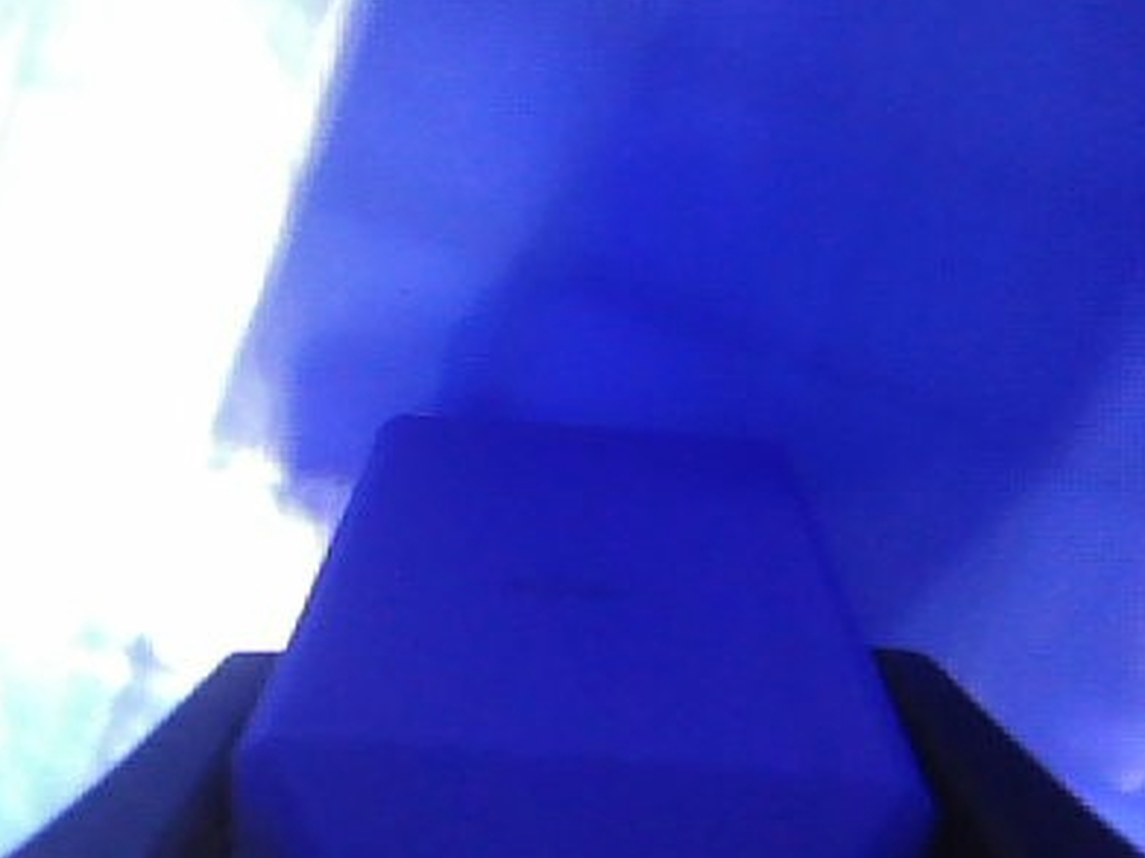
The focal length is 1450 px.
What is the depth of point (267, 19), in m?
0.178
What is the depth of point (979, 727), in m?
0.103
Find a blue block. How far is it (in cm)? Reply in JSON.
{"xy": [578, 783], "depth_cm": 8.4}
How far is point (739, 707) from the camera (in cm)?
9.1
